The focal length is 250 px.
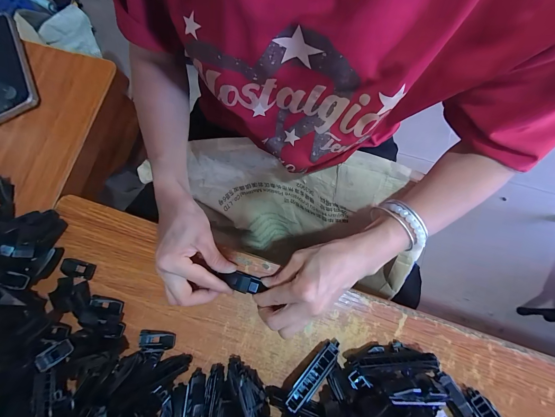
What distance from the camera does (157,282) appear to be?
0.31 metres

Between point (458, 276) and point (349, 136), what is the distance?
87.1 cm

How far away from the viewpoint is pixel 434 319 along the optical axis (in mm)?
283

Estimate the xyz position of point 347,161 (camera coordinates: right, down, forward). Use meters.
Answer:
(0.097, -0.065, 0.351)

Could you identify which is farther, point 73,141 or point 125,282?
point 73,141

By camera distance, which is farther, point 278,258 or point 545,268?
point 545,268

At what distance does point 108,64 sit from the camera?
36.7cm

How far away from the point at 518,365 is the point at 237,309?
12.21 inches

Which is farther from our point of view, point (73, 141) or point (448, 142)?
point (448, 142)

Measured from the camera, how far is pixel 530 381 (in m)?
0.27

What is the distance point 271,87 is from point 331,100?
6.4 cm

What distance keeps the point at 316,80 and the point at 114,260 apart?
0.32m

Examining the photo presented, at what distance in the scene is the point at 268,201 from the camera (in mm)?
518

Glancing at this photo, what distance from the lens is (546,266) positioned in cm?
81.4

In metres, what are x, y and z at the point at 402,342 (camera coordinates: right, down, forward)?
(0.139, 0.149, 0.280)

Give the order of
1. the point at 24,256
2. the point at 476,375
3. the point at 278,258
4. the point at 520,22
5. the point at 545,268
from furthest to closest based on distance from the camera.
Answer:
the point at 545,268 → the point at 278,258 → the point at 24,256 → the point at 476,375 → the point at 520,22

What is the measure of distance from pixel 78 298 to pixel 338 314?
31.1cm

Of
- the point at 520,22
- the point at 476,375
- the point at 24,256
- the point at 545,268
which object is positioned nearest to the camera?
the point at 520,22

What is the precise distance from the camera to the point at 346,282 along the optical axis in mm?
258

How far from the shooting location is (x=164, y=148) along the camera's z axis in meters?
0.29

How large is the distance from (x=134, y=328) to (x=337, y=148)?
32.2cm

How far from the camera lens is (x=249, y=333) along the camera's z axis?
294mm

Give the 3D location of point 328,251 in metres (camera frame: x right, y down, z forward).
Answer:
(0.052, 0.044, 0.258)
